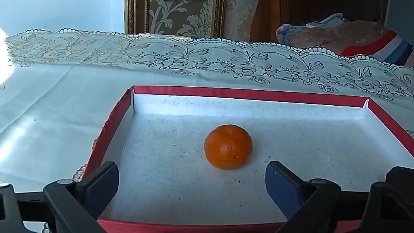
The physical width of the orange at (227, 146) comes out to 4.4 centimeters.
